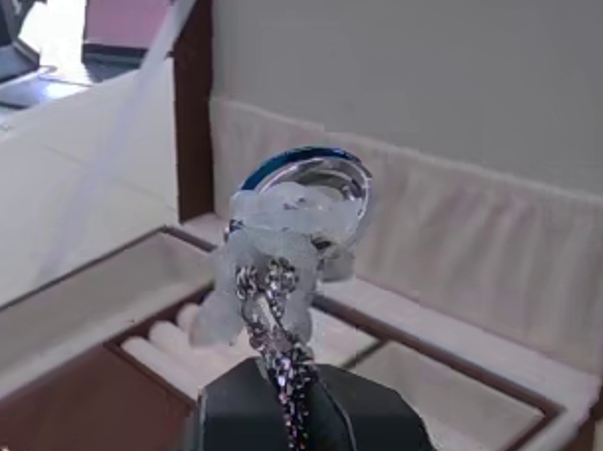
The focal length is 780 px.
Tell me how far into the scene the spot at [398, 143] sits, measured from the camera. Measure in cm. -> 30.2 cm
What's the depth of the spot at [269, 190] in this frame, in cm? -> 11.7 cm
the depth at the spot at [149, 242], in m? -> 0.371 m
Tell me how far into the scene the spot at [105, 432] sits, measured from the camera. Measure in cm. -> 24.4 cm
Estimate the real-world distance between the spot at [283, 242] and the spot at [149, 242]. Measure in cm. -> 27.2 cm
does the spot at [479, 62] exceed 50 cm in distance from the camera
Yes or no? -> no
